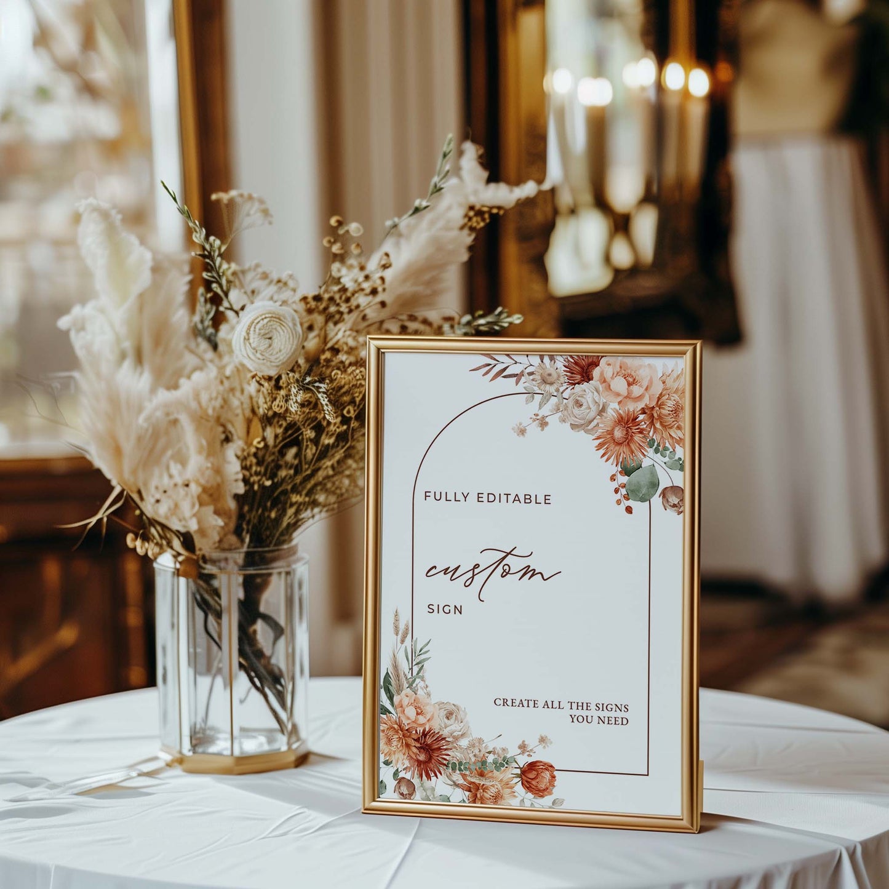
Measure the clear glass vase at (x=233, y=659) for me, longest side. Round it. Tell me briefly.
Maybe 15 centimetres.
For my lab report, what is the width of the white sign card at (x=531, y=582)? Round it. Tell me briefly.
Around 20 centimetres, I'd say.
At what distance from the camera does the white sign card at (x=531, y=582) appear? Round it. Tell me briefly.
That's 98 centimetres.
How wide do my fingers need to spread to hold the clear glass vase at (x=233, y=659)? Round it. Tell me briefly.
10 centimetres, roughly.
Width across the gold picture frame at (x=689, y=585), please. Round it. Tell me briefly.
I'd put it at 20 centimetres.
